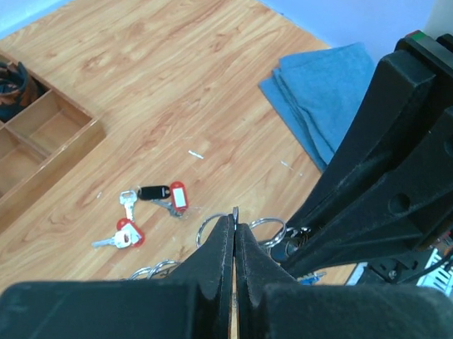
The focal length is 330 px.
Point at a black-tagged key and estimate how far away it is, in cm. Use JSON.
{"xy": [160, 191], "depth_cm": 47.9}
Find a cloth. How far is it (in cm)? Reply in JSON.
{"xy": [317, 89], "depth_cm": 58.0}
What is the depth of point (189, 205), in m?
0.48
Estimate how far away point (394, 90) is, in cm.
12.7
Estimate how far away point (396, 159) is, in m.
0.15
